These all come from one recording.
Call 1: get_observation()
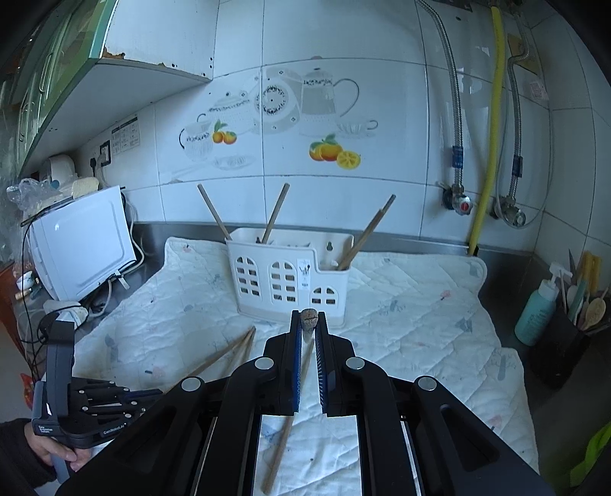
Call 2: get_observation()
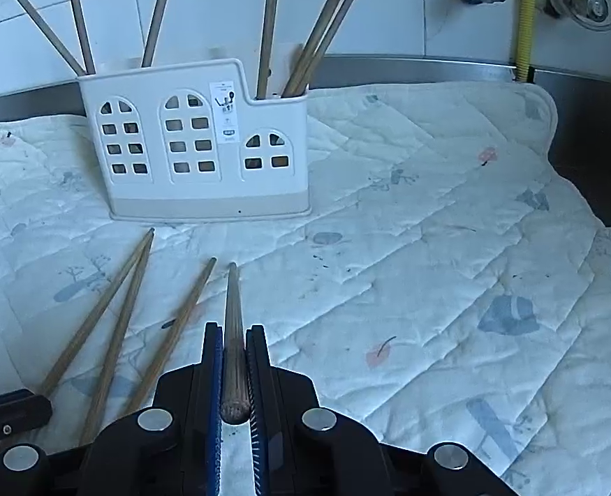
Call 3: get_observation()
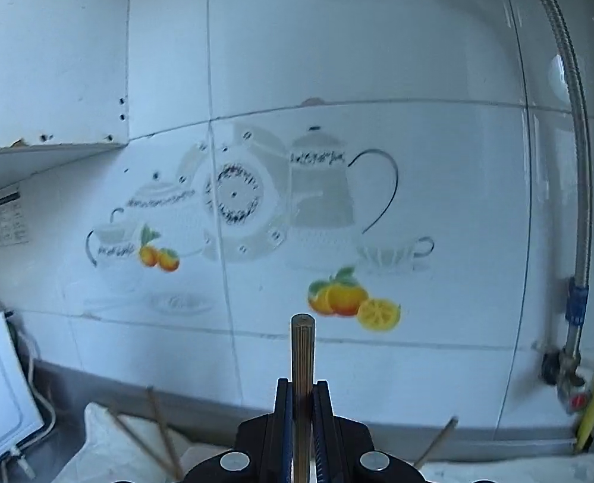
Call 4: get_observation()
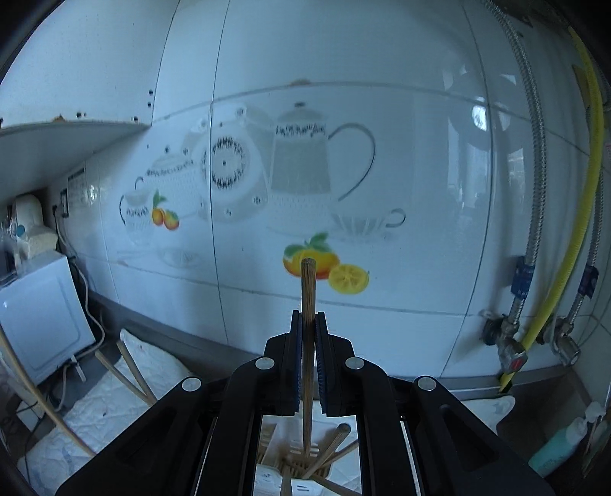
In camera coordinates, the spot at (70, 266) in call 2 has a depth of 0.32 metres.
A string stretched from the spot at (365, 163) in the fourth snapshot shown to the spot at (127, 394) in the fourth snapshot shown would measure 0.56 metres.
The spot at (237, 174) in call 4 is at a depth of 0.26 metres.
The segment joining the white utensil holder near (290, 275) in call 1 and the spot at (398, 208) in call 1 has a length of 0.25 metres.
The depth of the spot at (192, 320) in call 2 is 0.27 metres.
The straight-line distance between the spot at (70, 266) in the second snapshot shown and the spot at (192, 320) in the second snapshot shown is 0.13 metres.
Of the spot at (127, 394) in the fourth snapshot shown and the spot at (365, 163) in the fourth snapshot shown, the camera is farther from the spot at (127, 394) in the fourth snapshot shown.
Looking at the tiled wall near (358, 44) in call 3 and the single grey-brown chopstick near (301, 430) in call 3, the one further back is the tiled wall.
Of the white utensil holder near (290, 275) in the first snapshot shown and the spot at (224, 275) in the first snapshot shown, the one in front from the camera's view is the white utensil holder near (290, 275) in the first snapshot shown.
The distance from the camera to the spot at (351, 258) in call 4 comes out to 0.25 metres.
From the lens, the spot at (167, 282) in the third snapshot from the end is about 0.30 metres away.
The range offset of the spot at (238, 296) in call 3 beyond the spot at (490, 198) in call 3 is 0.10 metres.
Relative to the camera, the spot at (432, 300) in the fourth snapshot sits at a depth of 0.24 metres.
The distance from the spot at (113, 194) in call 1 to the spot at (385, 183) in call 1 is 0.69 metres.
